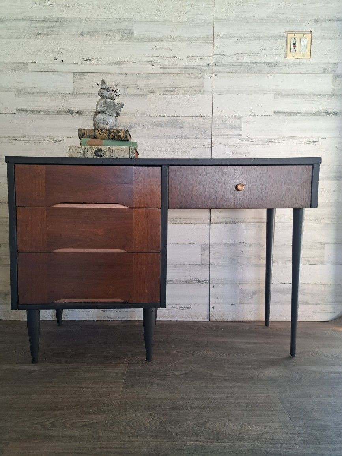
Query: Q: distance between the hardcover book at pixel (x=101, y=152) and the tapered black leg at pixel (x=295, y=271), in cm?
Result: 86.5cm
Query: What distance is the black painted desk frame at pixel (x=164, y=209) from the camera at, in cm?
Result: 144.2cm
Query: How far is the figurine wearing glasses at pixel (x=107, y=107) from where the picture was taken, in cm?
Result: 155.4cm
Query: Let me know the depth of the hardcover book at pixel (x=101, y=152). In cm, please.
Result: 145.4cm
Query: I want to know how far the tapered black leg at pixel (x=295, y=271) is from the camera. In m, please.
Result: 1.549m
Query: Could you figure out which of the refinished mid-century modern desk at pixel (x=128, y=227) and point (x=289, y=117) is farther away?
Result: point (x=289, y=117)
